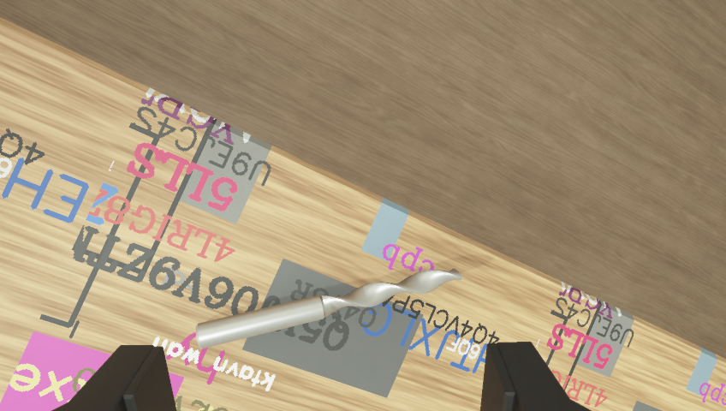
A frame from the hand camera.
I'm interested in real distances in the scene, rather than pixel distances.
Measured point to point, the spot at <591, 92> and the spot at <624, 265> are 38.2 cm apart.
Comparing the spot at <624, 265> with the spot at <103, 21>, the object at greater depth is the spot at <624, 265>.
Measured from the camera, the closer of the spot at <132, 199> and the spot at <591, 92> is the spot at <132, 199>.
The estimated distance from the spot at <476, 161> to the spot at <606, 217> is 33.4 cm.
